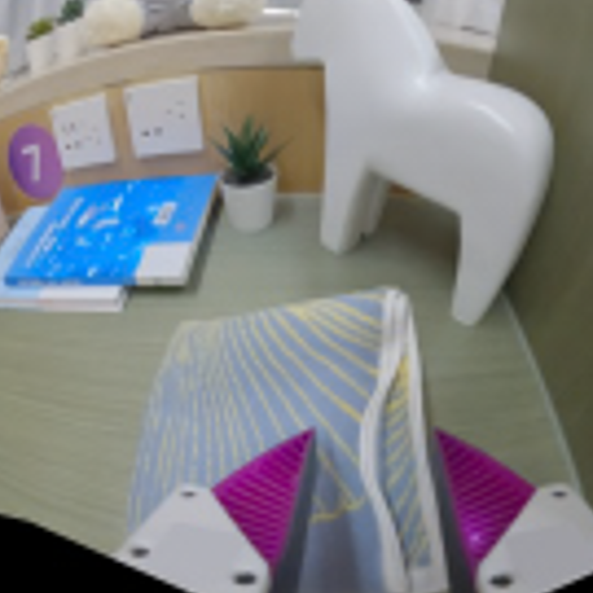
Looking at the surface at (533, 129) and the surface at (239, 37), what sits nearer the lens is the surface at (533, 129).
Looking at the surface at (582, 300) and the surface at (397, 160), what sits nearer the lens is the surface at (582, 300).
Looking at the surface at (357, 90) and the surface at (573, 217), what sits nearer the lens is the surface at (573, 217).
The camera's distance to the surface at (582, 472) comes out to 19.2 centimetres.
The direct distance between the surface at (397, 160) and the surface at (533, 129) works out to 10.2 centimetres.
